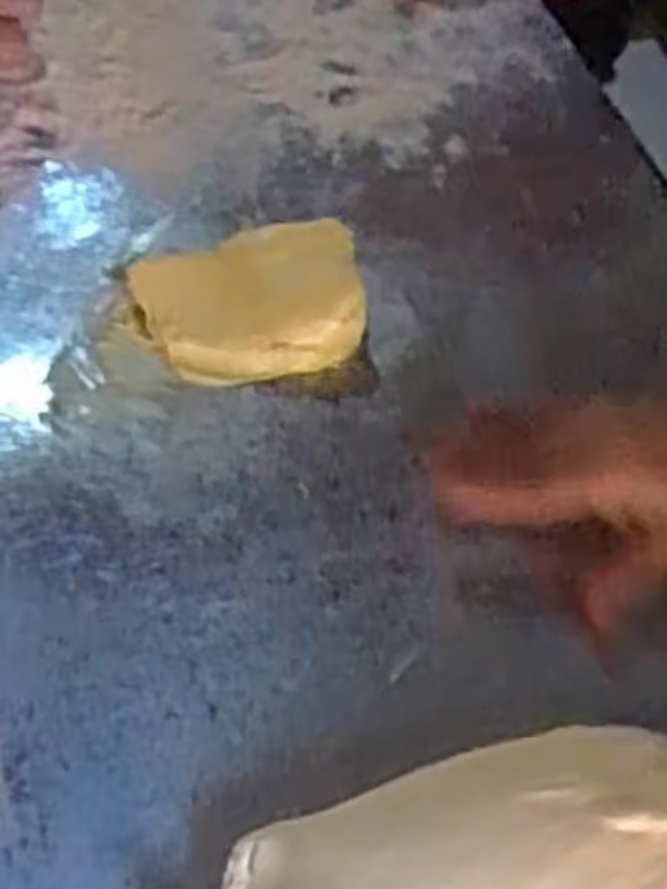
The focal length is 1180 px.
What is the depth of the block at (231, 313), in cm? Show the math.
Edges: (128, 302), (367, 302)
Physical size ≈ 12.8 cm
Size in pixels = 367 - 128 = 239 px
Distance from the camera = focal length * physical size / size in pixels = 1180 * 12.8 / 239 = 63.2 cm
